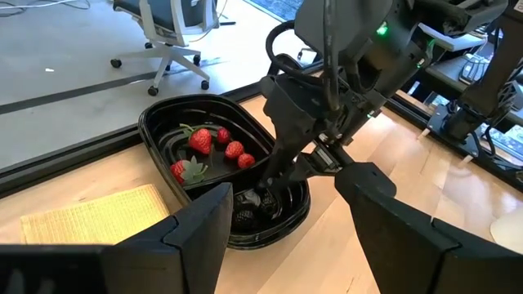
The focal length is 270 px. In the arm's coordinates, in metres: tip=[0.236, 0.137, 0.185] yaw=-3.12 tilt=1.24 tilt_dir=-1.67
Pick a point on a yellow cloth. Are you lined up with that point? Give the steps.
Yellow cloth: at (102, 220)
Going straight down, the gripper lands: below the picture
Offset right in the picture ≈ -0.113 m
Offset up in the picture ≈ 0.073 m
Picture right, in the arm's axes = (cos(yaw), sin(yaw)) = (cos(-3.12), sin(-3.12)) = (-1.000, -0.022)
Picture up, in the arm's axes = (-sin(yaw), cos(yaw)) = (0.022, -1.000)
Move = offset right × picture right + offset up × picture up = -0.113 × (-1.000, -0.022) + 0.073 × (0.022, -1.000) = (0.115, -0.071) m
New position = tip + move = (0.236, 0.137) + (0.115, -0.071) = (0.351, 0.066) m
Distance to move = √(0.115² + (-0.071)²) = 0.135 m
Lined up (within 0.02 m)? 0.135 ≥ 0.02, so no
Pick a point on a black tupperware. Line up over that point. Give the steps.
Black tupperware: at (209, 111)
Going straight down, the gripper lands: below the picture
Offset right in the picture ≈ -0.046 m
Offset up in the picture ≈ 0.270 m
Picture right, in the arm's axes = (cos(yaw), sin(yaw)) = (cos(-3.12), sin(-3.12)) = (-1.000, -0.022)
Picture up, in the arm's axes = (-sin(yaw), cos(yaw)) = (0.022, -1.000)
Move = offset right × picture right + offset up × picture up = -0.046 × (-1.000, -0.022) + 0.270 × (0.022, -1.000) = (0.052, -0.269) m
New position = tip + move = (0.236, 0.137) + (0.052, -0.269) = (0.288, -0.132) m
Distance to move = √(0.052² + (-0.269)²) = 0.274 m
Lined up already (within 0.02 m)? 0.274 ≥ 0.02, so no
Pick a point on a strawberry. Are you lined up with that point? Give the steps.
Strawberry: at (234, 147)
Going straight down, the gripper lands: below the picture
Offset right in the picture ≈ 0.001 m
Offset up in the picture ≈ 0.222 m
Picture right, in the arm's axes = (cos(yaw), sin(yaw)) = (cos(-3.12), sin(-3.12)) = (-1.000, -0.022)
Picture up, in the arm's axes = (-sin(yaw), cos(yaw)) = (0.022, -1.000)
Move = offset right × picture right + offset up × picture up = 0.001 × (-1.000, -0.022) + 0.222 × (0.022, -1.000) = (0.004, -0.222) m
New position = tip + move = (0.236, 0.137) + (0.004, -0.222) = (0.240, -0.085) m
Distance to move = √(0.004² + (-0.222)²) = 0.222 m
Lined up (within 0.02 m)? 0.222 ≥ 0.02, so no
